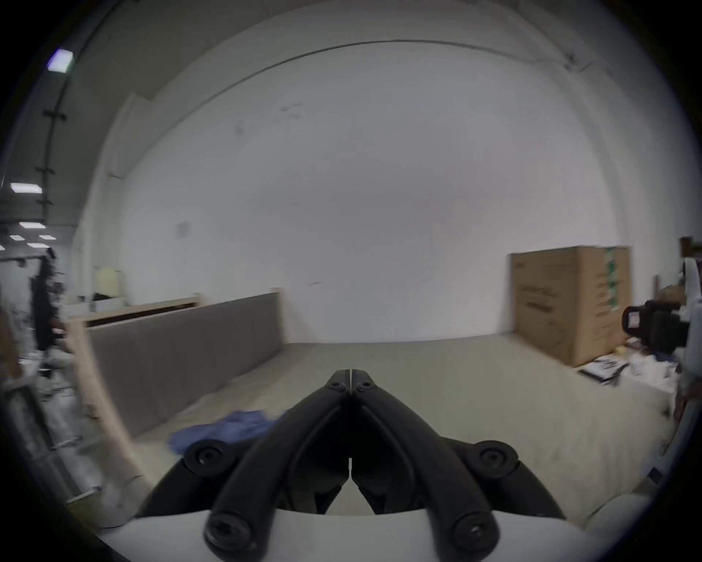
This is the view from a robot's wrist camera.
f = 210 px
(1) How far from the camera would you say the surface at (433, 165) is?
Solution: 111.4 cm
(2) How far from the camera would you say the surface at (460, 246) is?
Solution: 111.8 cm
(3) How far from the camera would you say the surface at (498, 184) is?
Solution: 103.3 cm
